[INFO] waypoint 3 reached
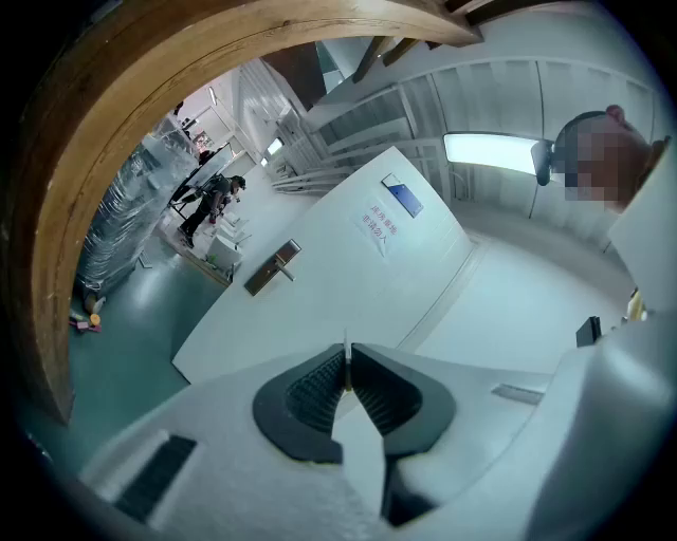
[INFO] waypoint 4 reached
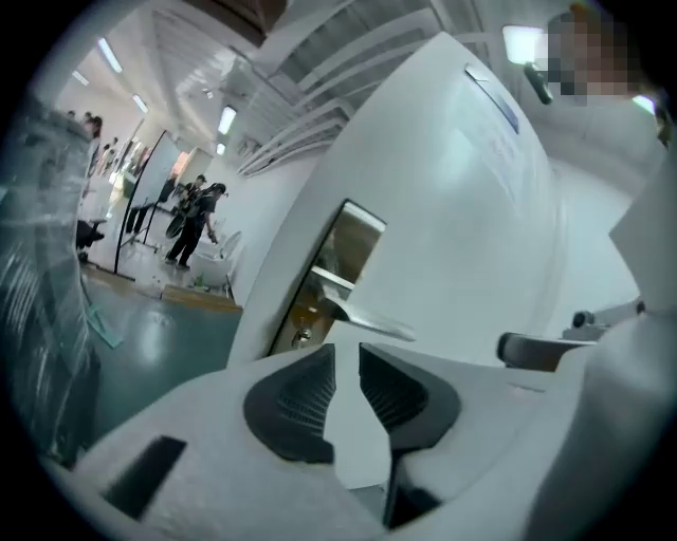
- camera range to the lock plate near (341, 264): 20.7 centimetres
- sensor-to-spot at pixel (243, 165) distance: 269.2 centimetres
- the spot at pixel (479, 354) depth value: 32.6 centimetres
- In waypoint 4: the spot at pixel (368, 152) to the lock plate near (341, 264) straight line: 16.4 centimetres
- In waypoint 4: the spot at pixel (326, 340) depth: 22.8 centimetres
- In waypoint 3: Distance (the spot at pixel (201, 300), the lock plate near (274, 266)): 184.3 centimetres
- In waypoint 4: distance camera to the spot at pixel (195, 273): 209.6 centimetres
